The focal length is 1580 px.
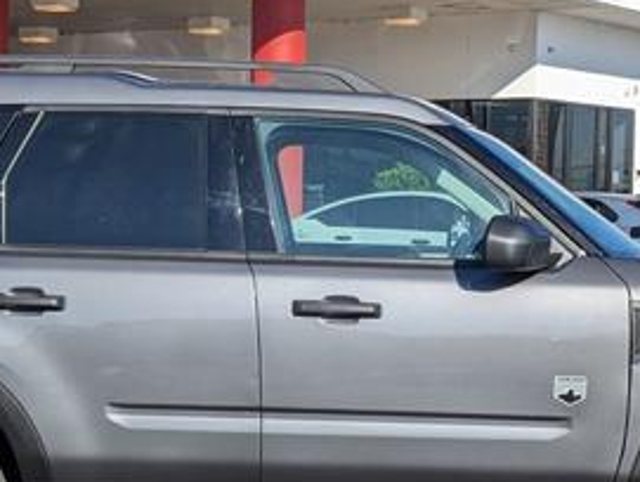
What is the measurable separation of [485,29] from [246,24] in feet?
16.4

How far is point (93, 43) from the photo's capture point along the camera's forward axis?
1328 inches

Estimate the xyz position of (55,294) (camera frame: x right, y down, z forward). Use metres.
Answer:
(-0.91, 0.18, 5.40)

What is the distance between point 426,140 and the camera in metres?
5.63

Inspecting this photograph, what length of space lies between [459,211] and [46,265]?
1.45 metres

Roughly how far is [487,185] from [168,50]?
27468 mm

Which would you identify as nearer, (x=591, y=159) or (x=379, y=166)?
(x=379, y=166)

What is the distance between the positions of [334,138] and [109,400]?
1230 mm

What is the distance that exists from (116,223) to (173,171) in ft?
0.89

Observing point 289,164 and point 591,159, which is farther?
point 591,159

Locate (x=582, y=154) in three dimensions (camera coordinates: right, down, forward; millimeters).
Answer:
(4886, -1603, 29502)

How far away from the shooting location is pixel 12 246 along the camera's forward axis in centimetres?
553

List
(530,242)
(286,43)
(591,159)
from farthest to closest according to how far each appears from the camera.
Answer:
(591,159) > (286,43) > (530,242)

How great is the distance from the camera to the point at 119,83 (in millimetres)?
5711

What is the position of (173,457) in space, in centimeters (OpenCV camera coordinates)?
(-50, 74, 536)

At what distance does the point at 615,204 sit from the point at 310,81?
44.0 feet

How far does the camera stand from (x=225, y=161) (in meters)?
5.61

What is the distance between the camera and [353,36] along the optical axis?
30307mm

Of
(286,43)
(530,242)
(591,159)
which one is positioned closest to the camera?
(530,242)

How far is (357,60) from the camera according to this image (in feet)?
98.7

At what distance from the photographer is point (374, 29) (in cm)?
3000

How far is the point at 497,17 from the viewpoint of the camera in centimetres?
2843

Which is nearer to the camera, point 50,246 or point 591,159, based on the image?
point 50,246
